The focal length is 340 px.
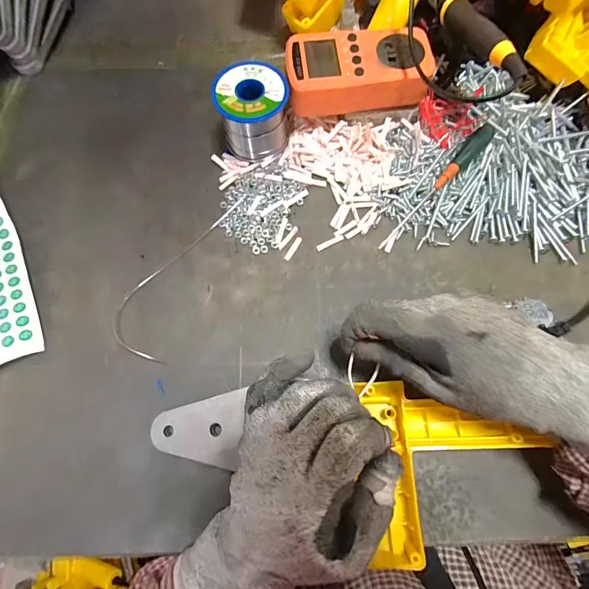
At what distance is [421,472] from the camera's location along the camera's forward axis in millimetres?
255

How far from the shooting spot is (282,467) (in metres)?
0.171

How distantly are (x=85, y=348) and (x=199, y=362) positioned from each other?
9.9 centimetres

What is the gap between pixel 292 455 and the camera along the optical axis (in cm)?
17.3

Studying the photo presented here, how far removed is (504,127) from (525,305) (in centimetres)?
17.2

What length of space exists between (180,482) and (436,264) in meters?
0.275

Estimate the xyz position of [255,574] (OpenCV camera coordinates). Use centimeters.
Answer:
(-2.2, 15.7, 18.9)

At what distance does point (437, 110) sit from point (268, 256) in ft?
0.744

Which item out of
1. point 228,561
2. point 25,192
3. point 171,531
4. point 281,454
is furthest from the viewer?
point 25,192

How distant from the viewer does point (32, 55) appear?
0.369 meters

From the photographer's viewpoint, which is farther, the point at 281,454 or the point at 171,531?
the point at 171,531

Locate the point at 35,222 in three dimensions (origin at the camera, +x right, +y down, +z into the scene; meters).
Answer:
(-0.240, -0.066, 0.311)

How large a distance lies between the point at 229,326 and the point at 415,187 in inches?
8.52

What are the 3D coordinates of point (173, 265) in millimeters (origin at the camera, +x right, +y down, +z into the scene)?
(-110, -26, 304)

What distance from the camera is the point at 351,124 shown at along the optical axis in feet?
1.080

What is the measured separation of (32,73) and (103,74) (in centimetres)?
7.8

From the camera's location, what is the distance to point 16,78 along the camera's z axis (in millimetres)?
374

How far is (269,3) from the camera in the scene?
0.412 metres

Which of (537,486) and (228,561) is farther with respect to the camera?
(537,486)

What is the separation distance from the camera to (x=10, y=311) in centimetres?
28.2

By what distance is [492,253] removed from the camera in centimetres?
31.1

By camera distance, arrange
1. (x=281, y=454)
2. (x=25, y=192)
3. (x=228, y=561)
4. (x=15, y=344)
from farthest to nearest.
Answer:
1. (x=25, y=192)
2. (x=15, y=344)
3. (x=228, y=561)
4. (x=281, y=454)
